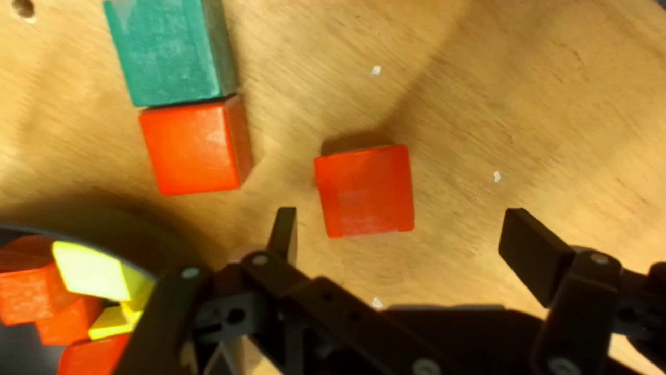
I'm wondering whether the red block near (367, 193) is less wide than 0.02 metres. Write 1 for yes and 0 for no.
0
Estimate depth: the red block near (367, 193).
16.6 centimetres
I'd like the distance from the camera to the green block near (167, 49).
14.6 centimetres
